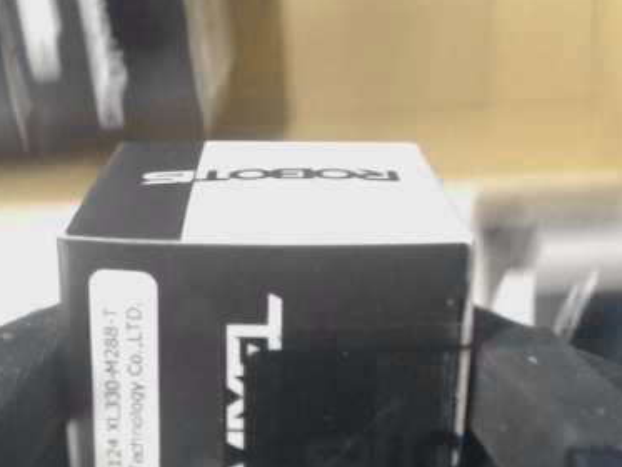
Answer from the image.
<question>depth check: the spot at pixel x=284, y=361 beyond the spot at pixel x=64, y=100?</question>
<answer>no</answer>
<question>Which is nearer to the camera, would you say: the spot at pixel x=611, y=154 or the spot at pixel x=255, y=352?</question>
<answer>Depth-wise, of the spot at pixel x=611, y=154 and the spot at pixel x=255, y=352, the nearer is the spot at pixel x=255, y=352.</answer>
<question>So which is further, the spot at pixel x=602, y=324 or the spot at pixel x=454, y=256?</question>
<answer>Comparing the spot at pixel x=602, y=324 with the spot at pixel x=454, y=256, the object at greater depth is the spot at pixel x=602, y=324.</answer>
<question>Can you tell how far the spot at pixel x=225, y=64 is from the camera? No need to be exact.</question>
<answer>In camera coordinates, the spot at pixel x=225, y=64 has a depth of 31 cm.</answer>
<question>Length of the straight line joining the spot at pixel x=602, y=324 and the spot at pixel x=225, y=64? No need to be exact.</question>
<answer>The distance of the spot at pixel x=602, y=324 from the spot at pixel x=225, y=64 is about 13 cm.</answer>
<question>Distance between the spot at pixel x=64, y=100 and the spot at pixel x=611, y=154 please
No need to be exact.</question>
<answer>The distance from the spot at pixel x=64, y=100 to the spot at pixel x=611, y=154 is 14 cm.</answer>
